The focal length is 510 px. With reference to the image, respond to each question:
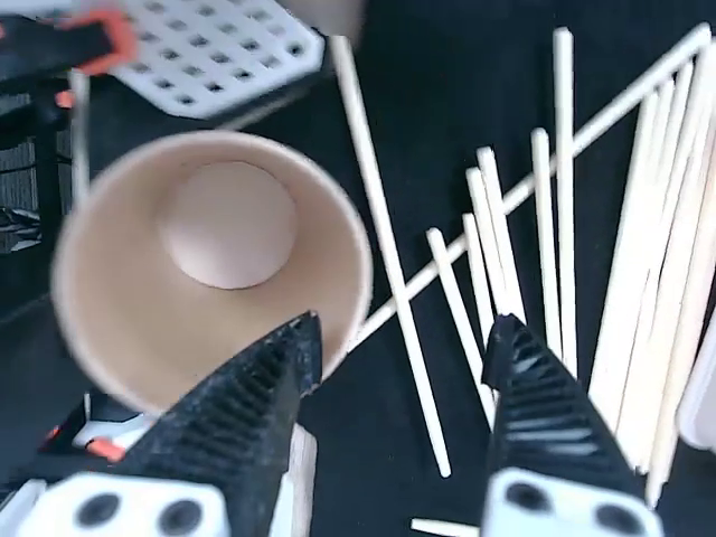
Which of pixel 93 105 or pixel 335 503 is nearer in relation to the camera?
pixel 93 105

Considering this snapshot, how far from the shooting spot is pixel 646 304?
0.222 metres

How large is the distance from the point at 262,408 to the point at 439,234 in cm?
12.3

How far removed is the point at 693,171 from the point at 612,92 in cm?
4.8

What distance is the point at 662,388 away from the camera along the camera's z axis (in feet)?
0.766

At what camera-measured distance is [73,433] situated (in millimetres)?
212

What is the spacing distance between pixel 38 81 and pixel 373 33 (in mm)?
119

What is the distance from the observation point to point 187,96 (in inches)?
7.23

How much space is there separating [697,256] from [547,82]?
101mm

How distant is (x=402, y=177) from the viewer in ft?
0.673

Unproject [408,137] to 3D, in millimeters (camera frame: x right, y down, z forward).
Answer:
(23, -49, 201)

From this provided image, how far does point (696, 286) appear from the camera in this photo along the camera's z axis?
0.221 metres

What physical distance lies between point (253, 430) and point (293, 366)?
0.081 ft

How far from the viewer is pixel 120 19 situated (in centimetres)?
16.9

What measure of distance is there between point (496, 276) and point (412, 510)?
123 mm

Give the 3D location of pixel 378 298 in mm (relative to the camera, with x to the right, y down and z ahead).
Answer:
(12, 16, 218)

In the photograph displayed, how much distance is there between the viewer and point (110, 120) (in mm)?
190

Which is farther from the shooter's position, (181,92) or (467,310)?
(467,310)

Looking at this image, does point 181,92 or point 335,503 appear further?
point 335,503

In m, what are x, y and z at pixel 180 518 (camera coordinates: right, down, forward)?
(-0.025, 0.038, 0.075)

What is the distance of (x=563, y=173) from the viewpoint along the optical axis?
0.655 feet
